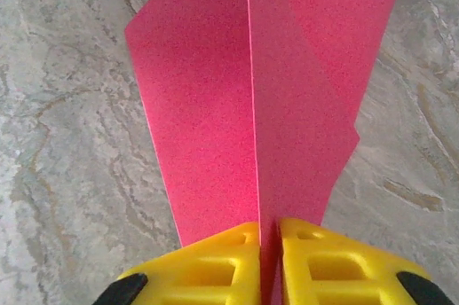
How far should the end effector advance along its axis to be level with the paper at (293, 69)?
4 centimetres

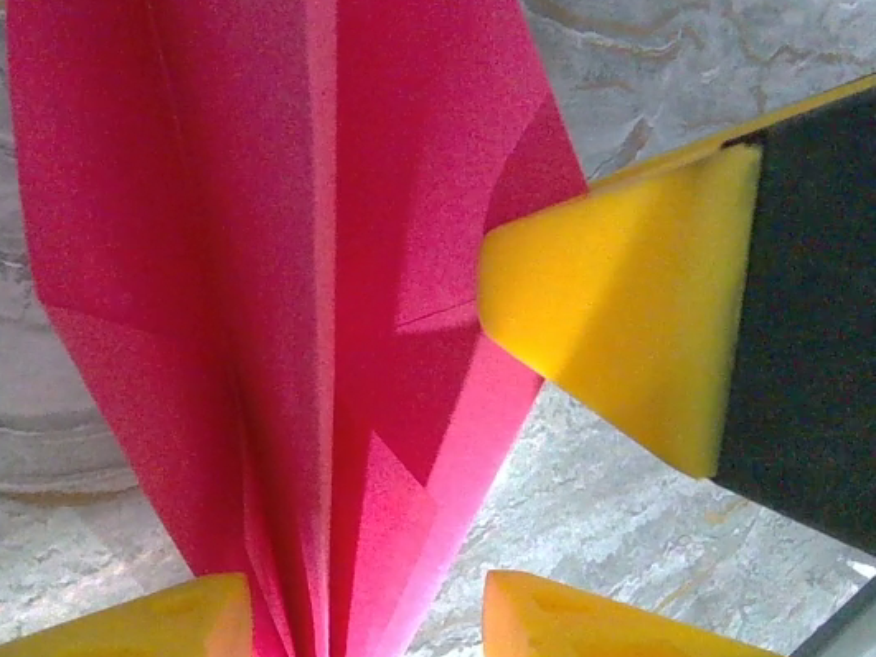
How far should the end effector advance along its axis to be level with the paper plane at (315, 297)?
2 centimetres

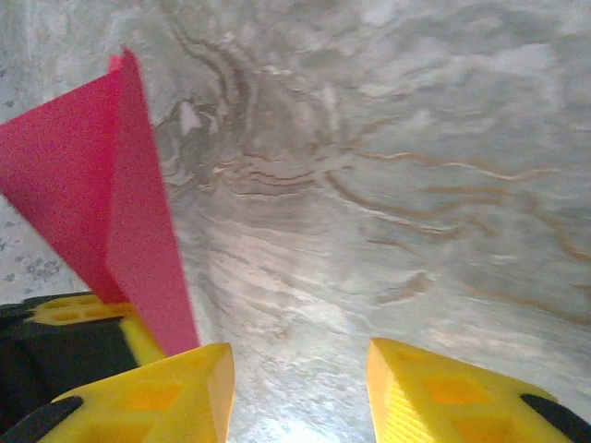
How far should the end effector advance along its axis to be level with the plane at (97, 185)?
8 centimetres

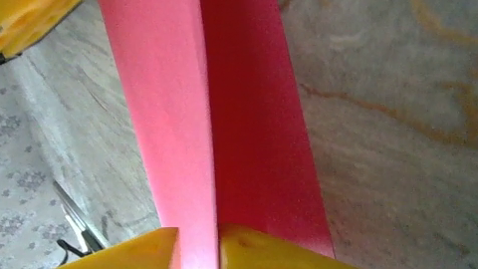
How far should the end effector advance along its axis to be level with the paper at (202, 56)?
2 centimetres

